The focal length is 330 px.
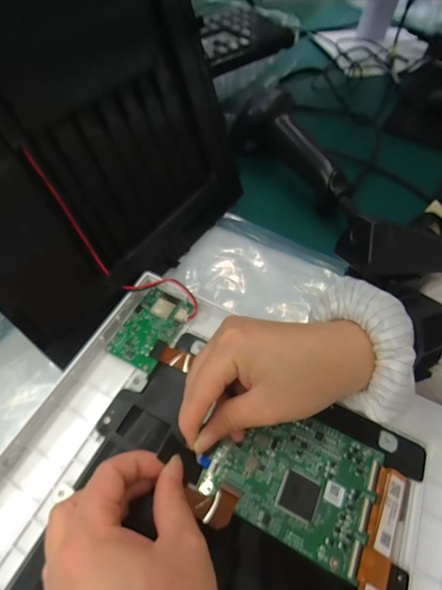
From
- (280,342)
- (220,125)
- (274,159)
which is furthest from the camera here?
(274,159)

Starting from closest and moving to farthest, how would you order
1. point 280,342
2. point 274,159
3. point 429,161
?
point 280,342 < point 274,159 < point 429,161

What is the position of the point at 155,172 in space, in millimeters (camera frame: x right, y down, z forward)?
(-63, -118, 324)

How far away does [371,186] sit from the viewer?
401 millimetres

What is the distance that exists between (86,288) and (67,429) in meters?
0.093

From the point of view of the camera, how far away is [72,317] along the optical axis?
227 millimetres

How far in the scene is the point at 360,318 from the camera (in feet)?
0.614

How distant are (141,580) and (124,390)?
0.382 feet

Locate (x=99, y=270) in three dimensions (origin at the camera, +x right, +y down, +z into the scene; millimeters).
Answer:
(-86, -18, 237)

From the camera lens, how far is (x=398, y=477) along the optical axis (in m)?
0.202

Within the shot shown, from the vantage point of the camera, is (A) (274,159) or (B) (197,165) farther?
(A) (274,159)

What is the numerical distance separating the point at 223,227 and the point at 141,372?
6.58 inches

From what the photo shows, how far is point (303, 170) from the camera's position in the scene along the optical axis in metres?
0.358

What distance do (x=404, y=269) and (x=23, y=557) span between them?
0.873 ft

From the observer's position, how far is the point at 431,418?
0.225 metres

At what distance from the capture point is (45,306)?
21.1 cm

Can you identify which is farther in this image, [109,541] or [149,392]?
[149,392]

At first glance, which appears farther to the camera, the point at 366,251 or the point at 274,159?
the point at 274,159

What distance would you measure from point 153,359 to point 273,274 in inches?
5.13

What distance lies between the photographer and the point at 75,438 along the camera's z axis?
21.2 centimetres

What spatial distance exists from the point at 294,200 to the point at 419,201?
140 millimetres

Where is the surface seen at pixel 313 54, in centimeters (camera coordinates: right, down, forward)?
(16.3, -42.1, 58.5)

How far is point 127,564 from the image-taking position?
5.15 inches
